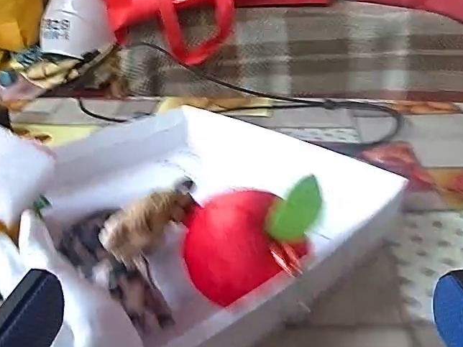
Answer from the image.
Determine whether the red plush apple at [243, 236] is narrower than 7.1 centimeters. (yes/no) Yes.
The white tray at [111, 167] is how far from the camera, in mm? 402 millimeters.
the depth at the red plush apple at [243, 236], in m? 0.212 meters.
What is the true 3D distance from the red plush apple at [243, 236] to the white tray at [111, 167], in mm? 230 millimeters.
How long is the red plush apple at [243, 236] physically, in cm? 7.9 centimeters.
